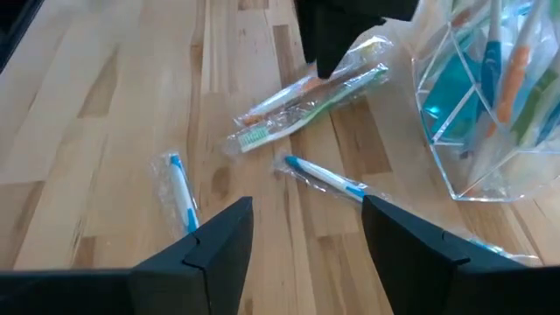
Input: How far does the camera sit from the blue brush at pixel [324, 178]? Use cm. No need to be exact.
Output: about 25 cm
Input: How far does the camera sit from pixel [271, 74]? Use cm. No need to be exact.
Output: about 32 cm
Input: How far does the camera sit from pixel [107, 130]? Use cm. No need to be exact.
Output: about 28 cm
Input: How far does the camera sit from pixel [413, 62]? Use cm. No need to be exact.
Output: about 33 cm
Input: How far does the camera sit from pixel [10, 74]? Use cm. No need to be exact.
Output: about 32 cm
Input: How far does the camera sit from pixel [430, 150]? Use cm. No need to be exact.
Output: about 27 cm
Input: How far back from the lens is pixel [10, 115]? Use cm. No need to be exact.
Output: about 29 cm
Input: Say whether pixel [339, 268] is located less than 10 cm from the camera that shot this. Write 1 for yes and 0 for no.
Output: 0
